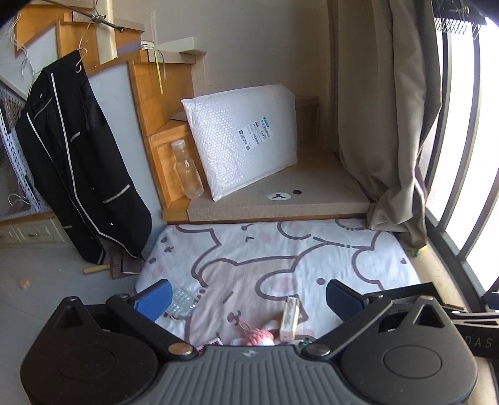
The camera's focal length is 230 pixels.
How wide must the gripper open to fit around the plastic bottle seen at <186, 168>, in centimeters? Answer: about 5.6 centimetres
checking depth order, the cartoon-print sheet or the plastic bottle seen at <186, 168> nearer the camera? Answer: the cartoon-print sheet
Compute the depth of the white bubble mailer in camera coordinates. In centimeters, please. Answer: about 62.3 centimetres
